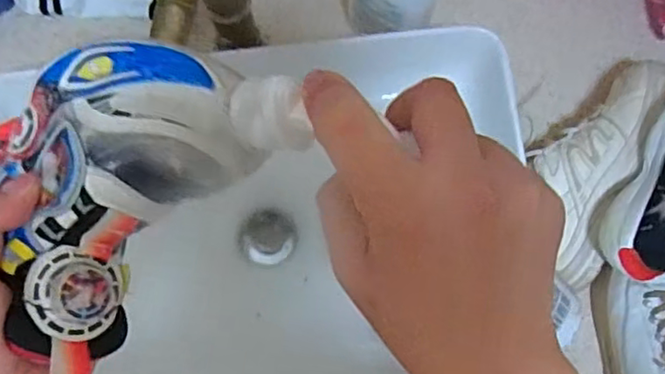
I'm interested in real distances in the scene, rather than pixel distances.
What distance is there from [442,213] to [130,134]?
0.416 feet

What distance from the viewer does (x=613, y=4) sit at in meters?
0.697

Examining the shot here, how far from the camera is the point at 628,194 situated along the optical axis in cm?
55.5

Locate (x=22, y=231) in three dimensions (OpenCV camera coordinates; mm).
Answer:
(-135, 20, 267)

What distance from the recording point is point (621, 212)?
21.60 inches

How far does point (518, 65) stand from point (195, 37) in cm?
35.5

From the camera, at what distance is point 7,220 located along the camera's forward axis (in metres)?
0.256

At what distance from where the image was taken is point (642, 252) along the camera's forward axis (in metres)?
0.528

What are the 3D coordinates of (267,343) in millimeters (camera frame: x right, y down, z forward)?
(-66, 160, 616)

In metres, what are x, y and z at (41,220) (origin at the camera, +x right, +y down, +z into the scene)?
(-0.125, 0.015, 0.265)

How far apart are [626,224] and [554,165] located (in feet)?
0.311

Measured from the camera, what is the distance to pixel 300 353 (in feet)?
1.983

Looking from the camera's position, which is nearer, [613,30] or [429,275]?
[429,275]

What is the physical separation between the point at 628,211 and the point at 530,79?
8.10 inches

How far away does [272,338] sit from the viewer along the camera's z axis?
0.615 meters

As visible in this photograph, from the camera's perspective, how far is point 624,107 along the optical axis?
599mm

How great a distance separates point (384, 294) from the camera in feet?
0.743

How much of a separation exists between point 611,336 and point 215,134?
0.536 m

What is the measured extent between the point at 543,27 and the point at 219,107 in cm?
55.3
